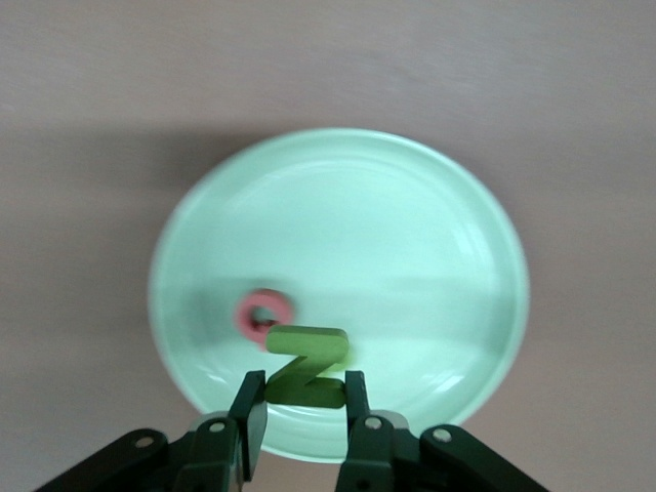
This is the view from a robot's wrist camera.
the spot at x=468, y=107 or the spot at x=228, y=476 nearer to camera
The spot at x=228, y=476

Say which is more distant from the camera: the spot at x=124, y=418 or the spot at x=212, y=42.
The spot at x=124, y=418

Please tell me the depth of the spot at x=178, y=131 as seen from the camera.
20.5 cm

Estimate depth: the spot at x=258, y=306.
23.2 cm

